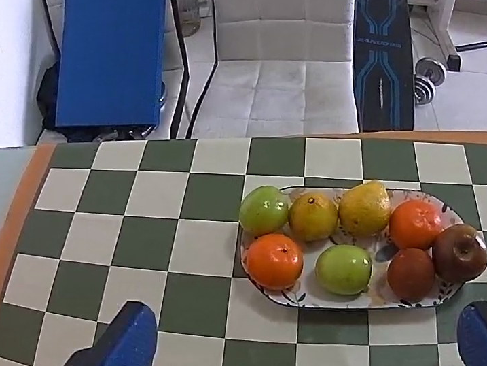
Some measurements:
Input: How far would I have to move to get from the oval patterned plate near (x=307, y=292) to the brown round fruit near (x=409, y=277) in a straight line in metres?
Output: 0.113
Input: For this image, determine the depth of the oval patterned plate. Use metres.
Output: 0.452
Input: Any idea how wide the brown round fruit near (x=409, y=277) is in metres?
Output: 0.052
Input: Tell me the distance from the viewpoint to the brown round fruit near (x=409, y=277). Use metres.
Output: 0.420
